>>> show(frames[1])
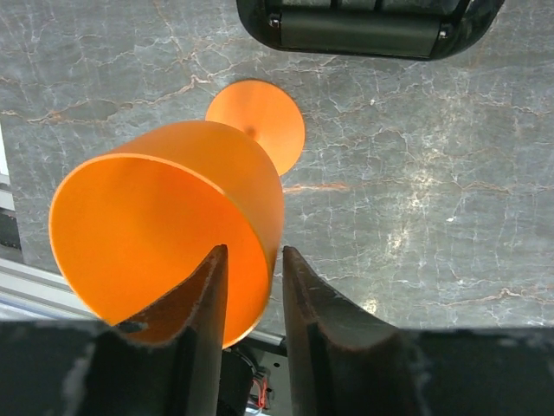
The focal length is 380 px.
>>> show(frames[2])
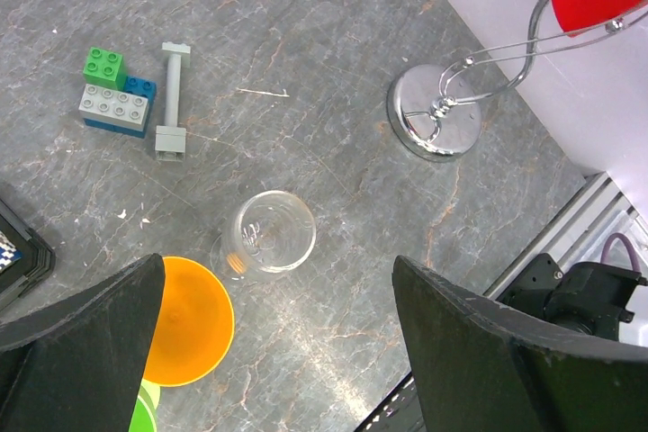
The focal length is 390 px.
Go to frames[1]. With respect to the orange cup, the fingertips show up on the right side of the frame.
